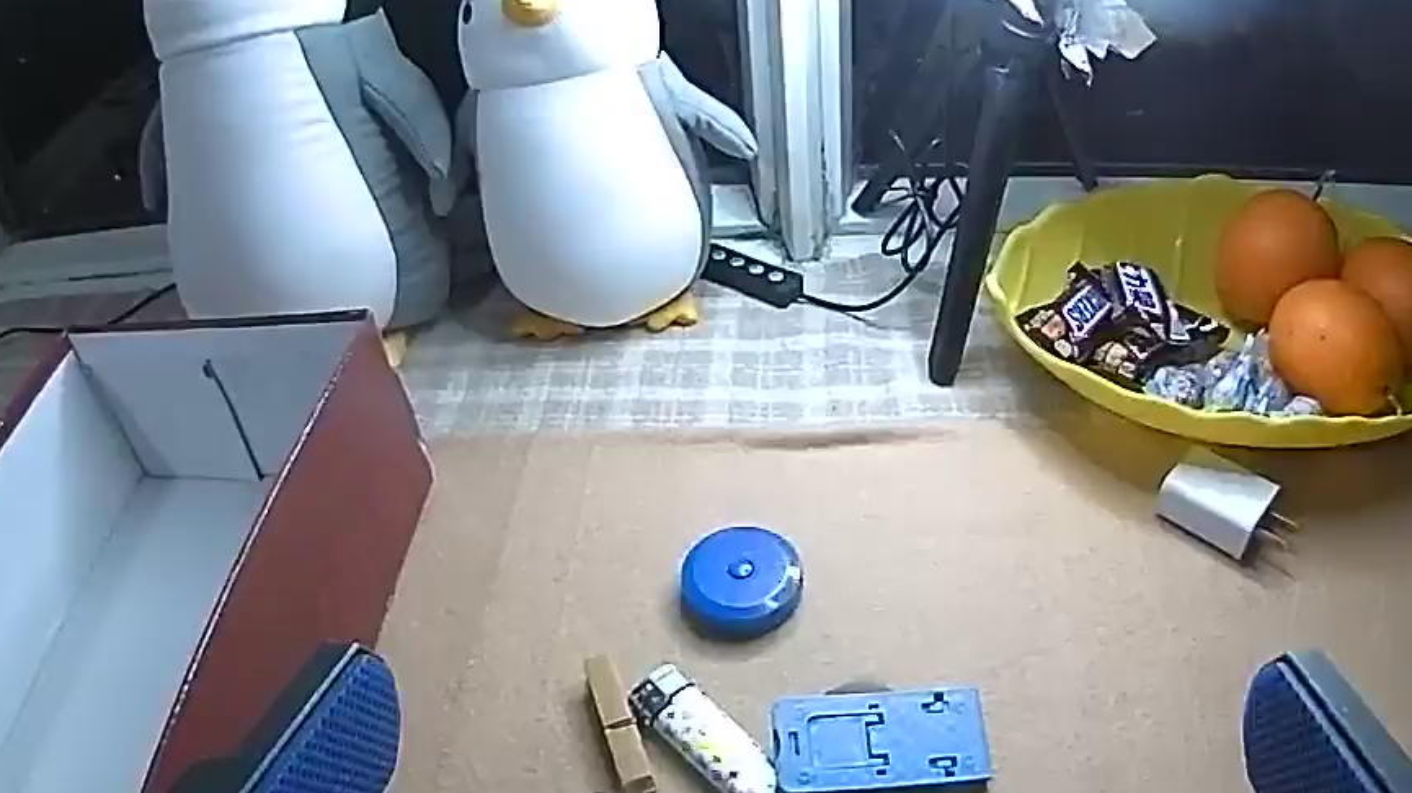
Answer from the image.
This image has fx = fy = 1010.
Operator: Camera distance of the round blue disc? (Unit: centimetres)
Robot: 40.1 centimetres
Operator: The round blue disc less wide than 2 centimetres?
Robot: no
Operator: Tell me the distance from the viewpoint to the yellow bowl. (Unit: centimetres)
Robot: 56.5 centimetres
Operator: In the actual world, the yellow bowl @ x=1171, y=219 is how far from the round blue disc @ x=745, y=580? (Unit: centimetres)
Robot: 33.6 centimetres
